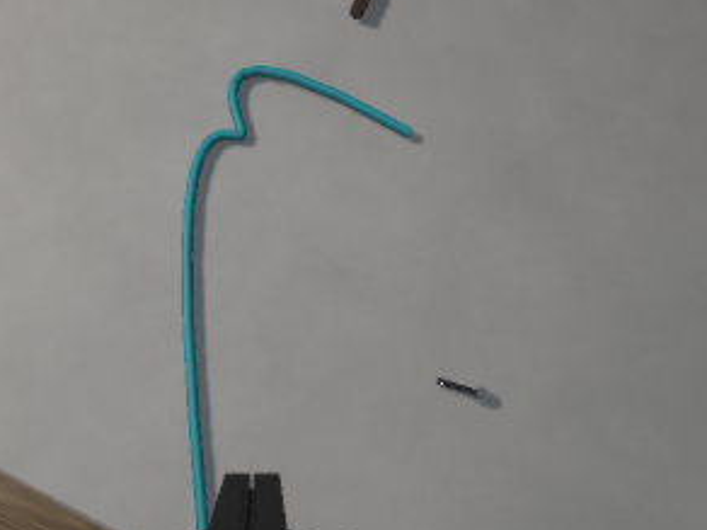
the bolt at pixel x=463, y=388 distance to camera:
13.2 inches
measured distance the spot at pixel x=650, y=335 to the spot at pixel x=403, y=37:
8.4 inches
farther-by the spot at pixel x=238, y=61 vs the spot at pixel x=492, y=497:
2.7 inches
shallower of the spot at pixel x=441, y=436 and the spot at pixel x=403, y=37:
The spot at pixel x=441, y=436
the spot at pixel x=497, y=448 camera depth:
13.0 inches
